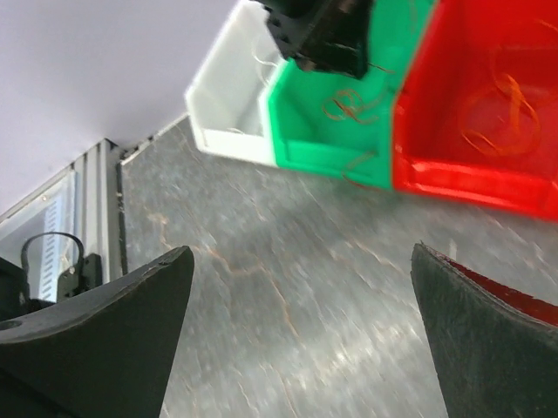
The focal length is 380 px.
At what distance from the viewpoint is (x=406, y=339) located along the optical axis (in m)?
0.28

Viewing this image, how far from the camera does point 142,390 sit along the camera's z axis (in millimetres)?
107

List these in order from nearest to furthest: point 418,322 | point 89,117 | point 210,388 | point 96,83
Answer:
point 418,322 → point 210,388 → point 96,83 → point 89,117

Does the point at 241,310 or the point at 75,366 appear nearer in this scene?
the point at 75,366

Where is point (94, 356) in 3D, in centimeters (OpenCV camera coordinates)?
(-3.9, 3.2, 8.3)

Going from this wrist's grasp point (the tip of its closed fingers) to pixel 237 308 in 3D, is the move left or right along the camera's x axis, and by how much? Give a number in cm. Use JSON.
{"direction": "left", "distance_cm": 4.8}

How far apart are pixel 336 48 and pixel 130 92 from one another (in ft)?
1.31

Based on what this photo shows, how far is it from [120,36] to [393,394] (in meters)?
0.53

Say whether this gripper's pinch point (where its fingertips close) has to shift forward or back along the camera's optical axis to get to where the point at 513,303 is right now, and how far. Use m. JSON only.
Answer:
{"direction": "back", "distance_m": 0.065}

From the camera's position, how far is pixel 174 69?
0.57 metres

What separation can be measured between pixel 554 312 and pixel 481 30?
0.33m

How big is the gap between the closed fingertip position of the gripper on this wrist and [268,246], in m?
0.23

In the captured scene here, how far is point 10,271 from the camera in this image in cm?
37.5

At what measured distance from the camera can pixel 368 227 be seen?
0.33 m

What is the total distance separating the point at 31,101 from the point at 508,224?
0.61 meters

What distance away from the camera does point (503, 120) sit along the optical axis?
300 mm

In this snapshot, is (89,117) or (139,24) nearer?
(139,24)

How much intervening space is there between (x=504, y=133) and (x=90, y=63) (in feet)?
1.71

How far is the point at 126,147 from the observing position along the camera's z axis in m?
0.62

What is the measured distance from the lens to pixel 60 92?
55.3cm

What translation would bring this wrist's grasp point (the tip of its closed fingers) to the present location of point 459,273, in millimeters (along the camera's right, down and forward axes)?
(44, 1, -43)

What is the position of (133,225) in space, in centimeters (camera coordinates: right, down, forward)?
(-18.5, 2.2, 49.7)

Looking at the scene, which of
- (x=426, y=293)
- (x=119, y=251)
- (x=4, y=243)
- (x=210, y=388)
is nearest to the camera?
(x=426, y=293)

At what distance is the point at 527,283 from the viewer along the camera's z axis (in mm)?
248

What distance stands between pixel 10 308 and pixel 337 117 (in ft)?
1.18

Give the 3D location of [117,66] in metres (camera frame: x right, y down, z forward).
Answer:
(-0.226, -0.201, 0.544)

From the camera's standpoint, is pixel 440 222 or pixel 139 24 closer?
pixel 440 222
